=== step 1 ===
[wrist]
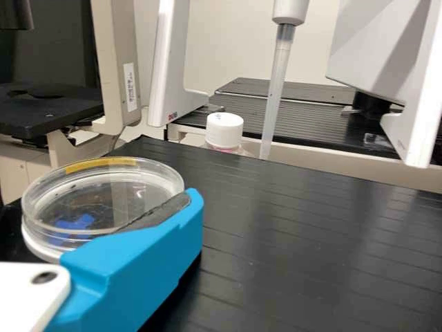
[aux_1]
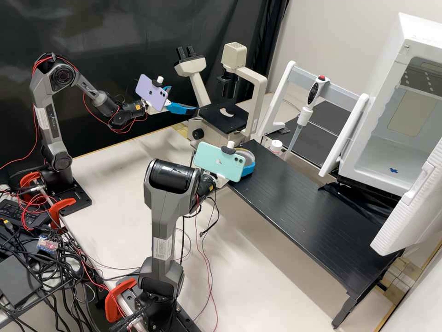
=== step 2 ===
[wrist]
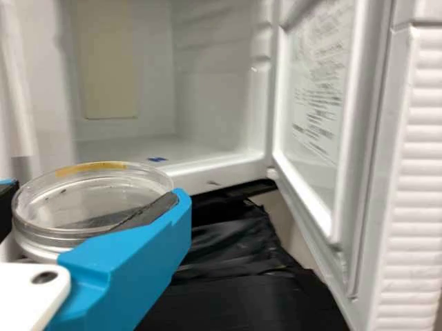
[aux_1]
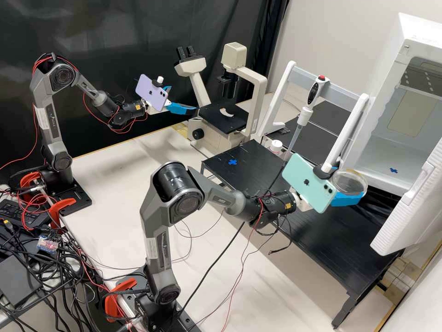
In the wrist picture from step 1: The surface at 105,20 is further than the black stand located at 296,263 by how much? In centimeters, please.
From the camera, the surface at 105,20 is more distant than the black stand located at 296,263 by 11.8 centimeters.

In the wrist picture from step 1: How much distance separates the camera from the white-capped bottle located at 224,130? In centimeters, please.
The camera is separated from the white-capped bottle located at 224,130 by 31.9 centimeters.

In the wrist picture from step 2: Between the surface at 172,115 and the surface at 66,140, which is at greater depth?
Looking at the surface at 172,115 and the surface at 66,140, the one further back is the surface at 172,115.

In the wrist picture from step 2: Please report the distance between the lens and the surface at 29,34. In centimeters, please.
From the lens, the surface at 29,34 is about 25.1 centimeters away.

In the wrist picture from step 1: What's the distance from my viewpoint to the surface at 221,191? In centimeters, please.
The distance from the camera to the surface at 221,191 is 24.4 centimeters.

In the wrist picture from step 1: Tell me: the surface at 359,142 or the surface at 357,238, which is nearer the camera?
For the surface at 359,142 versus the surface at 357,238, closer to the camera is the surface at 357,238.

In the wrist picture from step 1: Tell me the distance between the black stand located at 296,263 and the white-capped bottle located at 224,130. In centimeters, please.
From the black stand located at 296,263 to the white-capped bottle located at 224,130 it is 17.5 centimeters.

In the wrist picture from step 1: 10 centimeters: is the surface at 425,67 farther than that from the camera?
Yes

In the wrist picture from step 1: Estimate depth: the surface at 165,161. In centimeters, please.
The distance between the camera and the surface at 165,161 comes out to 29.2 centimeters.

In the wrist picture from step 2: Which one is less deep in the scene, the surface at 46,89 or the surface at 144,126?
Between the surface at 144,126 and the surface at 46,89, the nearer to the camera turns out to be the surface at 46,89.

